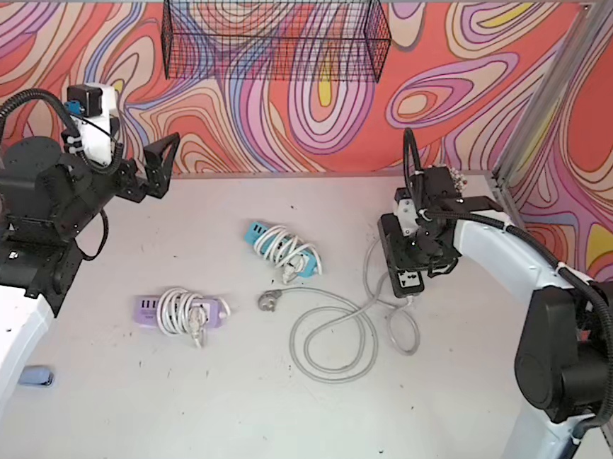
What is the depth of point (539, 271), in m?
0.555
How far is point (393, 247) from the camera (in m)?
0.872
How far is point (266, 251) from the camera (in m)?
1.027
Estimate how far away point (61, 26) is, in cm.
98.0
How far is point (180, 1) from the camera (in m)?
0.903
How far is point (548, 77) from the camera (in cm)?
105.3
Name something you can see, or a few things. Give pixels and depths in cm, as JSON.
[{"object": "blue power strip with cord", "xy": [296, 259], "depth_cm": 99.6}, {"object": "purple power strip with cord", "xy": [180, 312], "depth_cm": 91.9}]
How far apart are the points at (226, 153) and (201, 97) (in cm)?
16.4
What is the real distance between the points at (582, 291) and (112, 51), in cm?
87.8
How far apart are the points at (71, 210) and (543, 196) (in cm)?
100.5
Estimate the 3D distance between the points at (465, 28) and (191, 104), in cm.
56.2
